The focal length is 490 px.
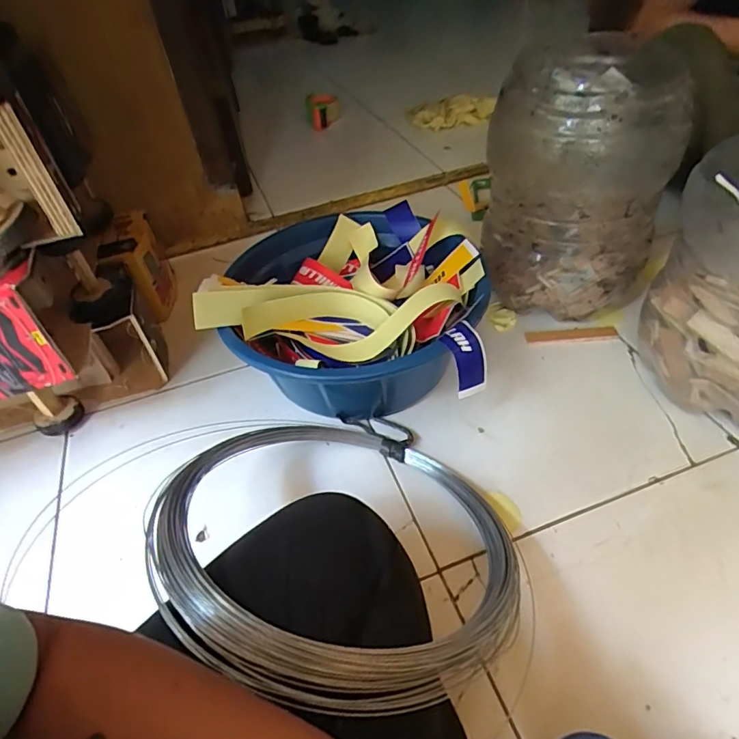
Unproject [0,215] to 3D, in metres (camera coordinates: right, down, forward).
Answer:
(-0.368, -0.154, 0.494)

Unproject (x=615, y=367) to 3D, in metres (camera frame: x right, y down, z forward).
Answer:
(0.349, -0.003, 0.700)

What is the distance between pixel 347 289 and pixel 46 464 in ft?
1.53

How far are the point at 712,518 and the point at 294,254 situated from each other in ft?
2.09

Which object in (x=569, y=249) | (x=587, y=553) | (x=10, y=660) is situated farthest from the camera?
(x=569, y=249)

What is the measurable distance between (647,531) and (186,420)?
0.60 metres

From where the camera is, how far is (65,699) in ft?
0.84

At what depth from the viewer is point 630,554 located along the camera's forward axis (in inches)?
20.30

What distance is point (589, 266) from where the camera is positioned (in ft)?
2.22

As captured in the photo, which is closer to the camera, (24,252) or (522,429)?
(24,252)

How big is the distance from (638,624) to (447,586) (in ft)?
0.59

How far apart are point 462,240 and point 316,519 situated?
1.500 feet

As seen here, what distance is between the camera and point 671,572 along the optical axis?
19.69 inches

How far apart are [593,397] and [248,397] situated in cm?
48.5

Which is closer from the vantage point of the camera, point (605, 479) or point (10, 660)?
point (10, 660)

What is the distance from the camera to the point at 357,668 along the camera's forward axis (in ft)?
1.10

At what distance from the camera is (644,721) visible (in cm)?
41.5

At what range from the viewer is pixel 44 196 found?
19.41 inches

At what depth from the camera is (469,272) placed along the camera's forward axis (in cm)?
68.1

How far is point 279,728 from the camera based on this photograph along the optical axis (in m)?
0.27

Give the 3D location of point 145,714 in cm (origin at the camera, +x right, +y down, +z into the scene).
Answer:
(-11.8, 18.2, 26.2)

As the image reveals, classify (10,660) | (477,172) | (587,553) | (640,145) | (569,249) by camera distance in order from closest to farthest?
(10,660) → (587,553) → (640,145) → (569,249) → (477,172)

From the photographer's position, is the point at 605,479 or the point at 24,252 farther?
the point at 605,479
